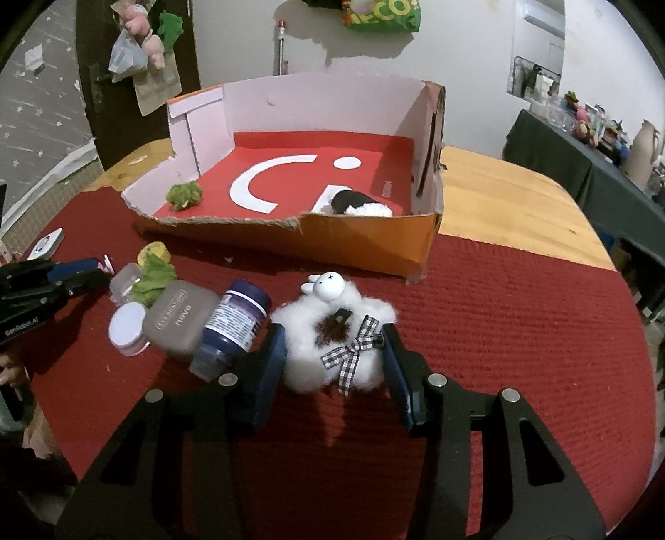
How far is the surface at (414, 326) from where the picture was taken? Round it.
The camera is 14 centimetres from the surface at (414, 326).
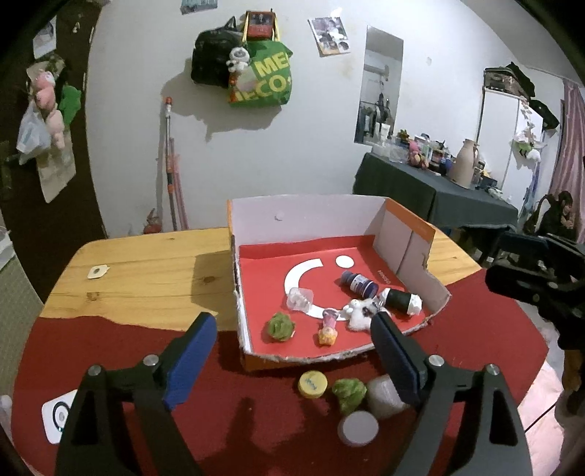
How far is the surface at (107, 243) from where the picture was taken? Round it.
The camera is 39 centimetres from the surface at (107, 243).
